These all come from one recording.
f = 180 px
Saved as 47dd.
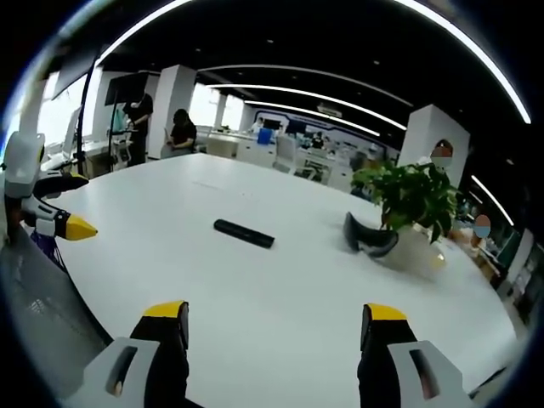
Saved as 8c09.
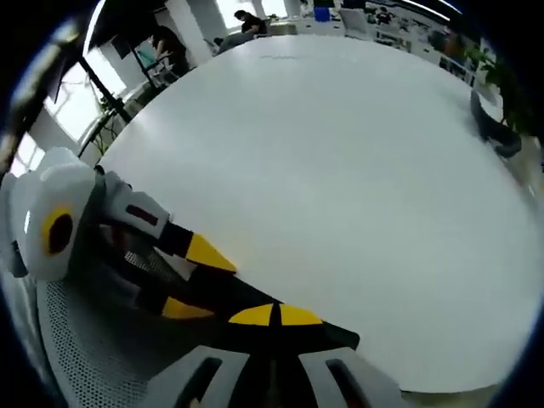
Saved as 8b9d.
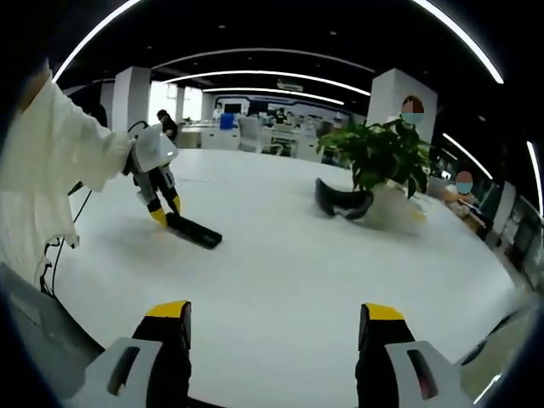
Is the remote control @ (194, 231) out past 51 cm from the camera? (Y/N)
N
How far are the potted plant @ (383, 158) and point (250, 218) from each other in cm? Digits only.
38
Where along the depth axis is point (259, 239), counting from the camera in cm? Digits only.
35
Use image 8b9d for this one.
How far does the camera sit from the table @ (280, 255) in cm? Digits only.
32
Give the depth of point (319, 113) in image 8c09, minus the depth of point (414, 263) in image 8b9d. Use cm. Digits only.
-11
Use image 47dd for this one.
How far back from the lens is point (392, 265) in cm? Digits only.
42
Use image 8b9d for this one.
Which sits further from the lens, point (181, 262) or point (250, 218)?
point (250, 218)
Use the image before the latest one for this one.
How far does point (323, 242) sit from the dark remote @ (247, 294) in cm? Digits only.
8
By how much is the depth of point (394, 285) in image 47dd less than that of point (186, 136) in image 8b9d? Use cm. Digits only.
222
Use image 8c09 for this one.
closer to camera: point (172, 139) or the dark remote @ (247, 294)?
dark remote @ (247, 294)
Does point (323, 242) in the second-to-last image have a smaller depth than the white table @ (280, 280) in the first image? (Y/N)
Y
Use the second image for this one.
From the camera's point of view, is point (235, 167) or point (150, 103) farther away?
point (150, 103)
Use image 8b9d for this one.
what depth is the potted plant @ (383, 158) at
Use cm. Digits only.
39
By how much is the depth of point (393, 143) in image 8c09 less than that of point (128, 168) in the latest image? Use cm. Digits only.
7
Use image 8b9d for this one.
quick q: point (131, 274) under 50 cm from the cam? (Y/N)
Y
